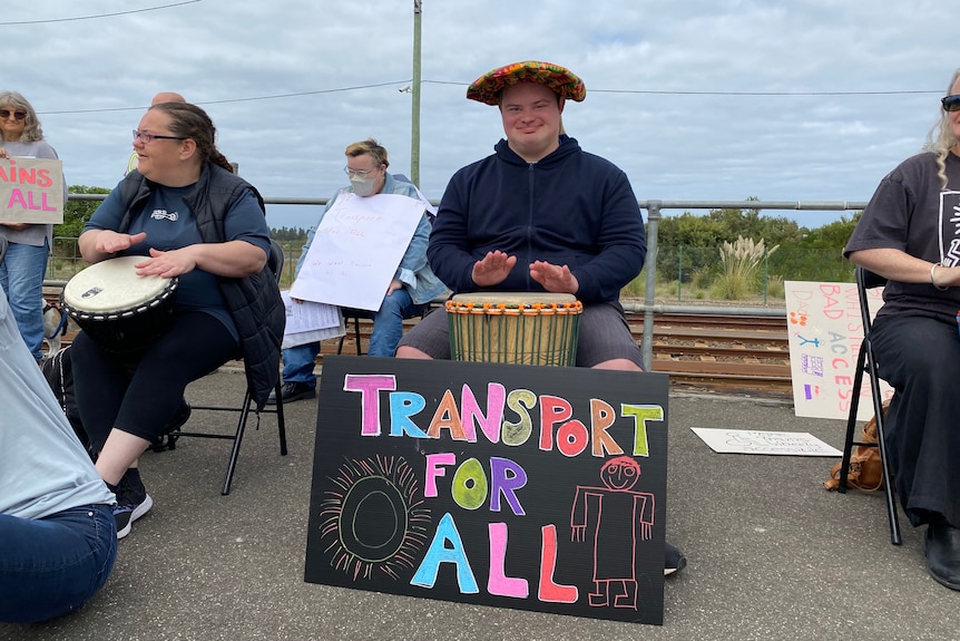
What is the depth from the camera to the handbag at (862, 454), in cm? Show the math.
Edge pixels: (871, 417), (871, 492)
Physical size parallel to the image plane ~ 30.7 cm
Size in pixels = 492 - 417 = 75 px
Focal length ~ 700 px
Depth = focal length * physical size / size in pixels = 700 * 30.7 / 75 = 286.5 cm
